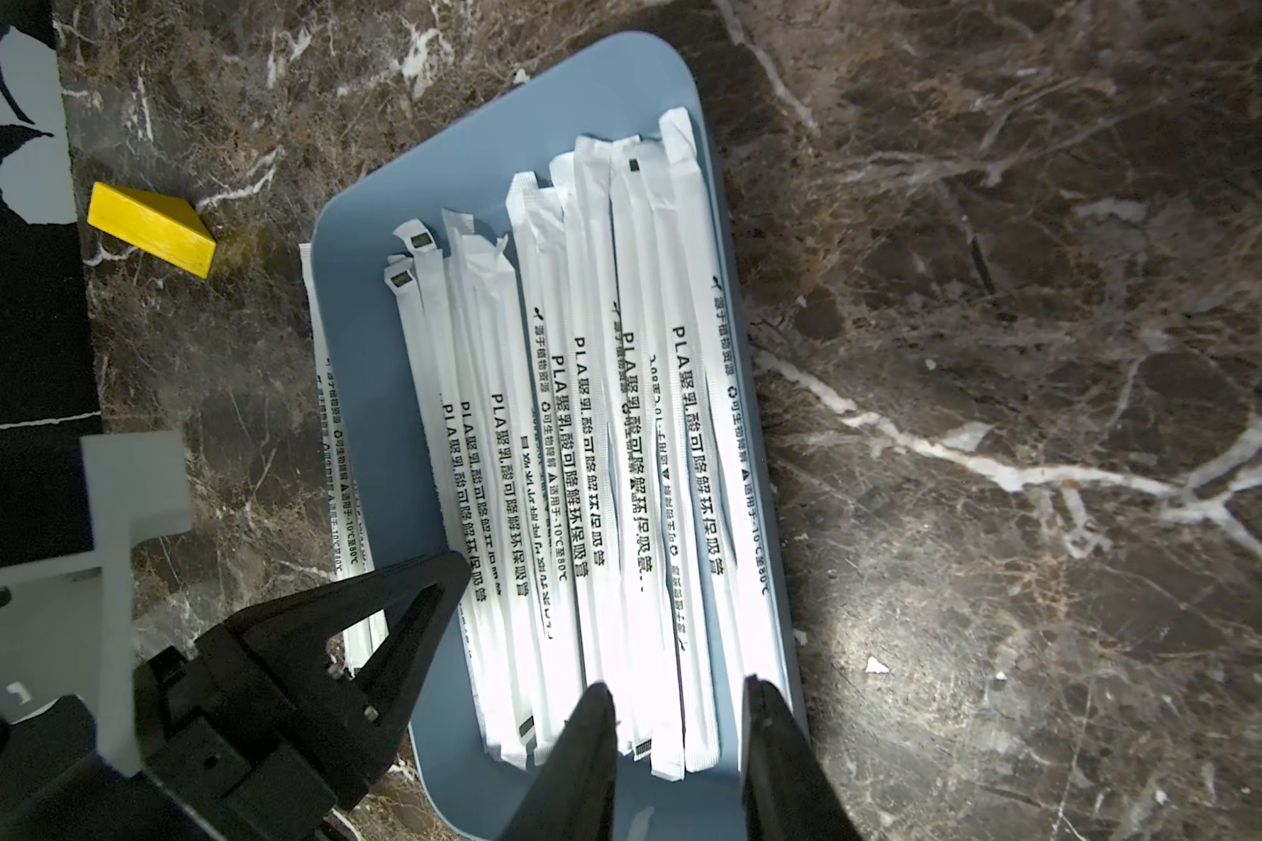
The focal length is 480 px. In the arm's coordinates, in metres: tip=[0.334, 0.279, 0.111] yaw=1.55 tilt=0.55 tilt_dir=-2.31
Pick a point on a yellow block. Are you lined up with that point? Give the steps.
Yellow block: at (153, 222)
Going straight down, the gripper lands at: (779, 548)
Error right in the picture ~ -0.388 m
Error up in the picture ~ 0.144 m
Picture right, in the arm's axes = (cos(yaw), sin(yaw)) = (cos(1.55), sin(1.55)) = (0.021, 1.000)
Picture up, in the arm's axes = (-sin(yaw), cos(yaw)) = (-1.000, 0.021)
Move = error right * picture right + error up * picture up = -0.388 * (0.021, 1.000) + 0.144 * (-1.000, 0.021) = (-0.152, -0.385) m
Target = tip + move = (0.334, 0.279) + (-0.152, -0.385) = (0.182, -0.106) m
Distance to move = sqrt((-0.152)**2 + (-0.385)**2) = 0.414 m
Lined up (within 0.02 m)? 0.414 >= 0.02, so no
